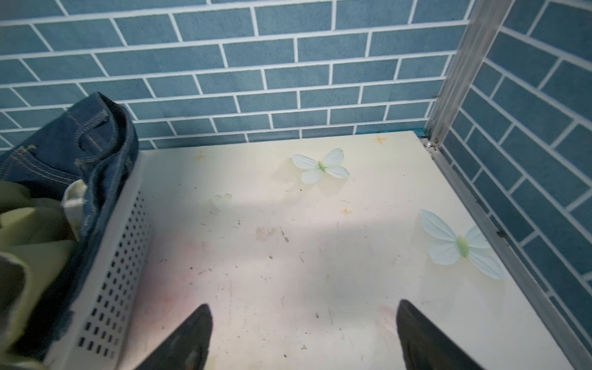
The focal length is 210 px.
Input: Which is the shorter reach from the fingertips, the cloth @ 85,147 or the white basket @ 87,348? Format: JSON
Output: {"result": "white basket"}
